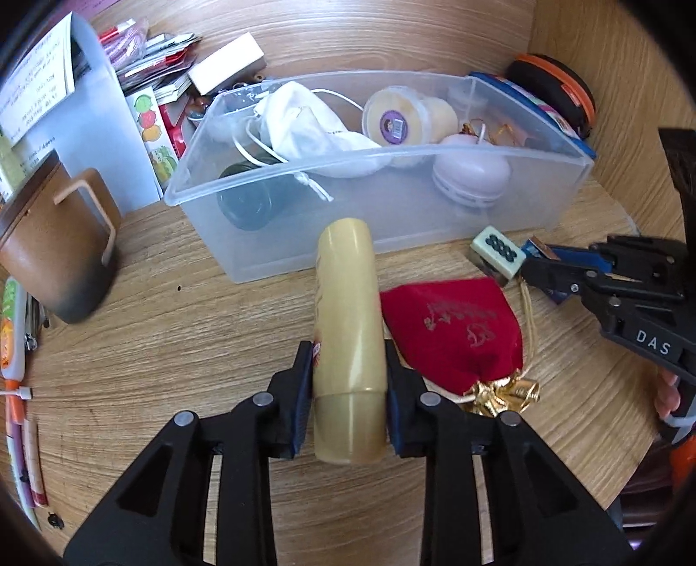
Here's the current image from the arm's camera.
**For a 5.6cm opening, is the yellow tube located at 348,330 narrow enough?**
yes

